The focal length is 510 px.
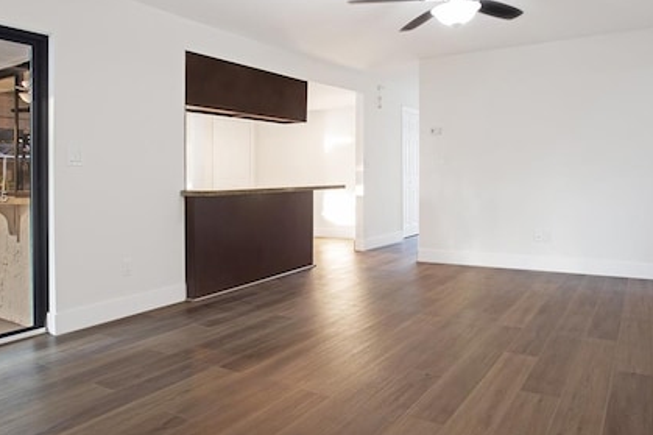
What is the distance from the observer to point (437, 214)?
6.40 m

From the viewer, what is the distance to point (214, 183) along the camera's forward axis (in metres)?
8.56

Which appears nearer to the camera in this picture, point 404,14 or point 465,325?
point 465,325

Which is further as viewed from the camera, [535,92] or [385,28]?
[535,92]

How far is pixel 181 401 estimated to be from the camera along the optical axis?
247cm

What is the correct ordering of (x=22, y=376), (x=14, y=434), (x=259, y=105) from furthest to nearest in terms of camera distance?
(x=259, y=105) > (x=22, y=376) > (x=14, y=434)

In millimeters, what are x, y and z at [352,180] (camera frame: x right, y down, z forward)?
(470, -688, 9256)

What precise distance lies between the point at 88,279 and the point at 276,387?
1.87 meters

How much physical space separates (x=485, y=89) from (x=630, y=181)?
5.93 feet

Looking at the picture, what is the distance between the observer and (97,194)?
3731 millimetres

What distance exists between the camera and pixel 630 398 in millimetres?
2532

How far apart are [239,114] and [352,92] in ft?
8.31

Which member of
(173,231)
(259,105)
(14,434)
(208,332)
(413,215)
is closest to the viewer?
(14,434)

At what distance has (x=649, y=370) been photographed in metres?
2.89

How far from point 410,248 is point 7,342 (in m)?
5.38

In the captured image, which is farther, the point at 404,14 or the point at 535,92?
the point at 535,92

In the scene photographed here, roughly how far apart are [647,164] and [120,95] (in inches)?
198

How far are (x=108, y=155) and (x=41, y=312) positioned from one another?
1.22m

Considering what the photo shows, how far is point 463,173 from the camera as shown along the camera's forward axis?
6.21 m

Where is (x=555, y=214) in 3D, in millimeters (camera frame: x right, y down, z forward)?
(2512, -43, 5723)

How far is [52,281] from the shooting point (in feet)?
11.5

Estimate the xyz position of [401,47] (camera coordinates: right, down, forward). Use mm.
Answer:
(825, -1892, 5639)

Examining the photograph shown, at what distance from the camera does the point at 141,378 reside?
2751 mm
